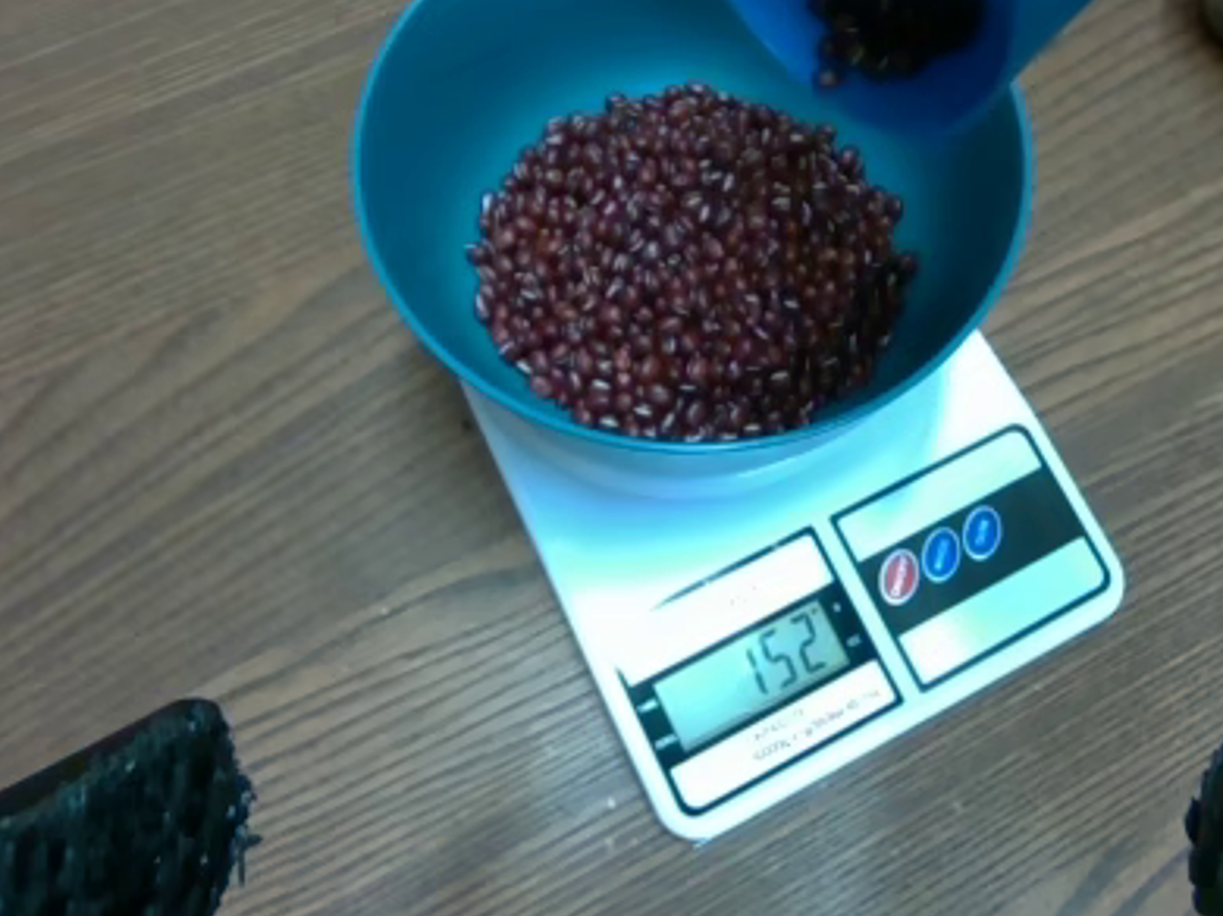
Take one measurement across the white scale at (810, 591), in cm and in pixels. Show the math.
True size: about 14.9 cm
Edges: (573, 623), (1026, 408)
Size in pixels = sqrt((1026 - 573)^2 + (623 - 408)^2) = 501 px
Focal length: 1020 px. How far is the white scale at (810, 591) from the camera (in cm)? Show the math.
Depth = focal length * true size / size in pixels = 1020 * 14.9 / 501 = 30.3 cm
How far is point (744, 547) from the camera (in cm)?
29.2
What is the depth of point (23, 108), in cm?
36.7
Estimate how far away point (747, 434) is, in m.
0.277
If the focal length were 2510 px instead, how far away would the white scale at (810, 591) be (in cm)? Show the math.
Depth = focal length * true size / size in pixels = 2510 * 14.9 / 501 = 74.6 cm
